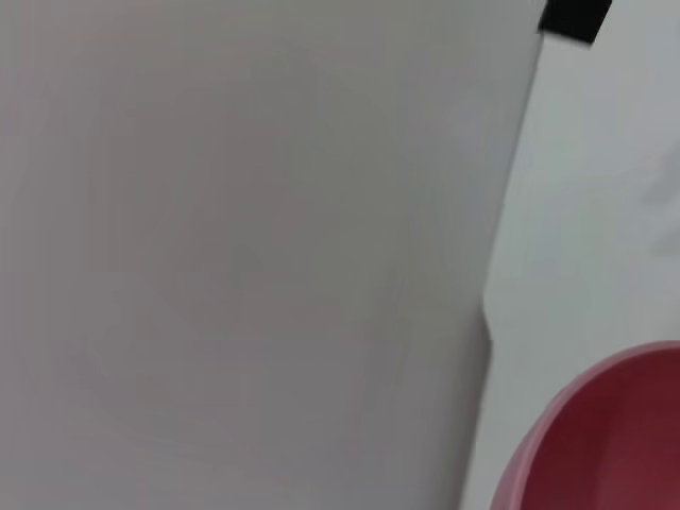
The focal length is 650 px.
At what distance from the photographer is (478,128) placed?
554 mm

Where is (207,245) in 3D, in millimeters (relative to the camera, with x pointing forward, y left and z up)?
(404, 78, 7)

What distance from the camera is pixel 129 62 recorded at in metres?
0.388

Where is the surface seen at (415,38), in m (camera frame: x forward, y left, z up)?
(0.521, -0.066, 0.176)

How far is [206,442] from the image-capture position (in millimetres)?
391

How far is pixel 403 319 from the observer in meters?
0.485

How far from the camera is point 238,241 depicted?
41.5cm

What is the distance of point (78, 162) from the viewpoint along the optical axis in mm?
366

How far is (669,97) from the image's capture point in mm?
457

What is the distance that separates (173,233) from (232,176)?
55mm

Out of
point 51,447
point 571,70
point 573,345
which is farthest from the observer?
point 571,70

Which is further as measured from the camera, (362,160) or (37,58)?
(362,160)

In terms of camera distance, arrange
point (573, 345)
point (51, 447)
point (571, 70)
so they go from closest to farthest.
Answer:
1. point (51, 447)
2. point (573, 345)
3. point (571, 70)

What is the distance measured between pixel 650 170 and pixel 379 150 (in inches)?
7.37

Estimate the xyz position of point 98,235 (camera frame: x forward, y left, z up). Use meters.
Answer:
(0.369, 0.133, 0.013)

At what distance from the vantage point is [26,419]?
340mm

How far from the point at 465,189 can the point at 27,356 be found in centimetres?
35.0

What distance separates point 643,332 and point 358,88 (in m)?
0.255

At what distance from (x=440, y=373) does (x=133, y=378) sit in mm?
235

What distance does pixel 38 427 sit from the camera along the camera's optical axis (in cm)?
34.2

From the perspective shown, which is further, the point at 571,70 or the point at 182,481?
the point at 571,70

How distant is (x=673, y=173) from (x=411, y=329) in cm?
20.6
